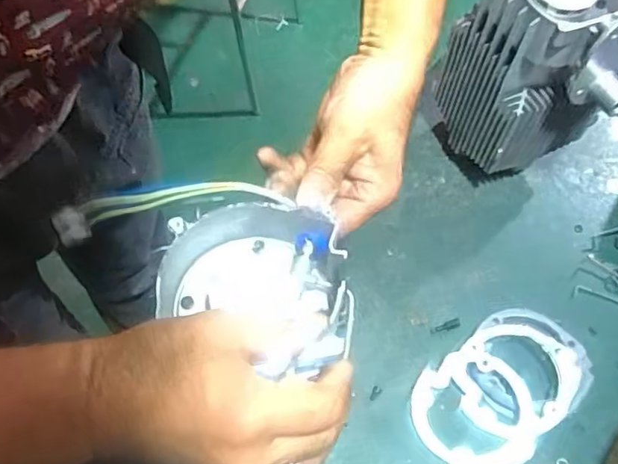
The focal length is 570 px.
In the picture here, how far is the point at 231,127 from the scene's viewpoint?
69.68 inches

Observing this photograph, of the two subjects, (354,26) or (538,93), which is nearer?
(538,93)

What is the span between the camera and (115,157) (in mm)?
603

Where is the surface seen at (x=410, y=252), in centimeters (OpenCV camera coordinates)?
(10.7, 2.5, 59.5)

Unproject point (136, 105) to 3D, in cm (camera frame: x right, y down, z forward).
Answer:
(-18.2, -12.9, 62.1)

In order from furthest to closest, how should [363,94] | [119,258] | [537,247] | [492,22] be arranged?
[119,258] > [537,247] > [492,22] > [363,94]

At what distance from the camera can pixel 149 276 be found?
2.891 feet

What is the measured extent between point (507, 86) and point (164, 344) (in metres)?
0.406

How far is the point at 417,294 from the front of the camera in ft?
1.855

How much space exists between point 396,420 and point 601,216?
1.094ft

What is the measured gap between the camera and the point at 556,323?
54.7 centimetres

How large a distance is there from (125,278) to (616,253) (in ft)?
2.222

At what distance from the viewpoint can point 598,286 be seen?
1.914 feet

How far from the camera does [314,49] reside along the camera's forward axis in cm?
187.3

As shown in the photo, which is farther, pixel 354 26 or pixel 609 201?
pixel 354 26

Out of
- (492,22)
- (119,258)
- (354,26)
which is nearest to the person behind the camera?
(492,22)

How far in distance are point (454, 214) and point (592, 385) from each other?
8.77 inches

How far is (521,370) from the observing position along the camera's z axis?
524mm

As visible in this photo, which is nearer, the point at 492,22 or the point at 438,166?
the point at 492,22

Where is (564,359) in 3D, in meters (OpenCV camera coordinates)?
(0.234, 0.118, 0.507)

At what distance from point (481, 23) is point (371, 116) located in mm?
223

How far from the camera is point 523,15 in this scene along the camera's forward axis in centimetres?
49.0

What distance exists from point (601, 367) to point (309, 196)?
35.2cm
